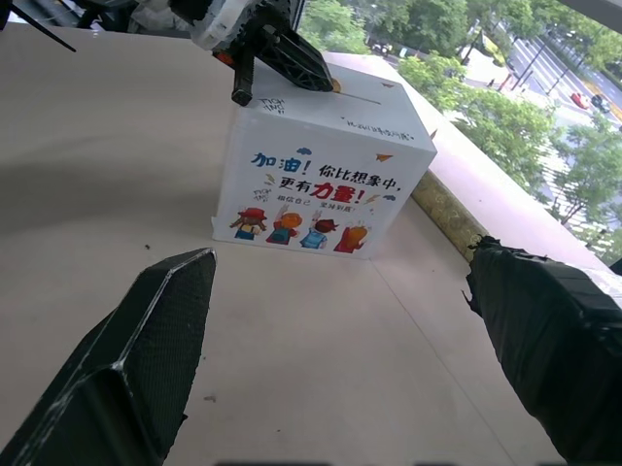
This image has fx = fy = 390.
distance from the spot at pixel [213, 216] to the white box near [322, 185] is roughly 11.8 cm
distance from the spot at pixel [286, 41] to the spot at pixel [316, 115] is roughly 6.5 cm
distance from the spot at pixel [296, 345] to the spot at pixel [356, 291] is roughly 9.5 cm
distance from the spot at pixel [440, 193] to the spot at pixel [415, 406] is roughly 27.9 cm
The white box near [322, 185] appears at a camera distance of 35.7 cm.
